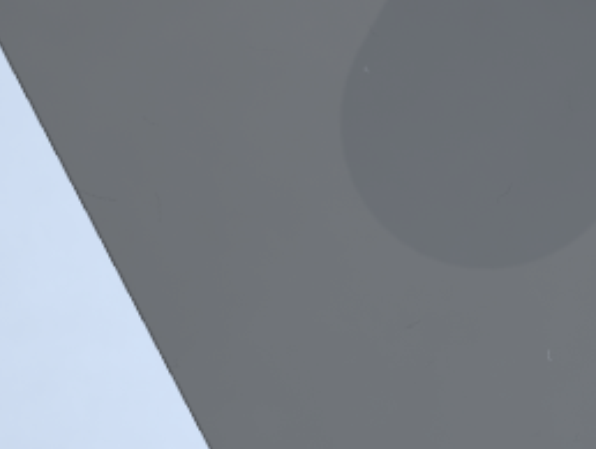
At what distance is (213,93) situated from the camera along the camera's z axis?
0.290 metres

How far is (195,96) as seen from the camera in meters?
0.291

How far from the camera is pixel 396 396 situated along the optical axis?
1.001 ft

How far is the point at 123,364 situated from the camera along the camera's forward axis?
1.094m

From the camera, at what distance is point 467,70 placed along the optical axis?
0.280m

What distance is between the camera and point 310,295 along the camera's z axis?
0.301 metres

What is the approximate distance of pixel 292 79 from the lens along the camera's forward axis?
28.6 centimetres

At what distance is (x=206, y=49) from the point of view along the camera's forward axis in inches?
11.31
